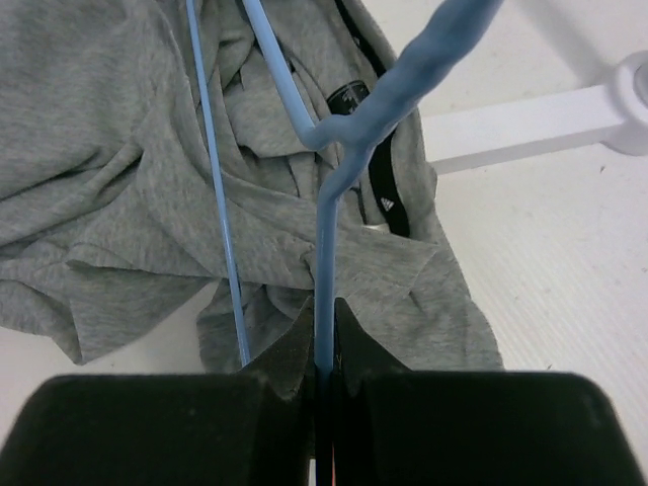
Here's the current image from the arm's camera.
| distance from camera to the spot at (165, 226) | 18.4 cm |
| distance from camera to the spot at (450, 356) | 19.5 cm |
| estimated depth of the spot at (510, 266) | 21.9 cm |
